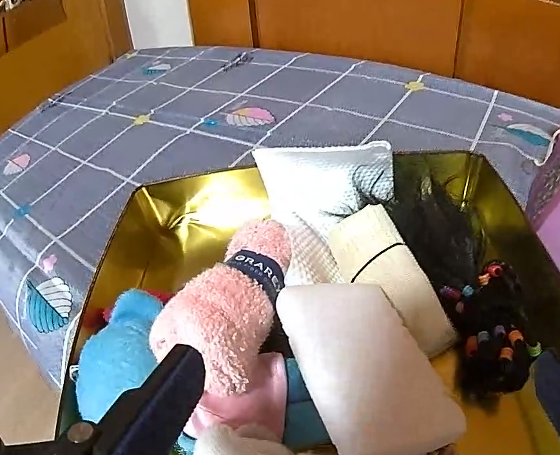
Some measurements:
1. Compared with pixel (x=541, y=140), is the pink rolled towel @ (x=231, y=303) farther from the camera?
nope
2. What's the range from the camera to the blue plush @ (x=121, y=348)?
17.0 centimeters
3. Report the depth value at pixel (x=275, y=392).
18.7 centimeters
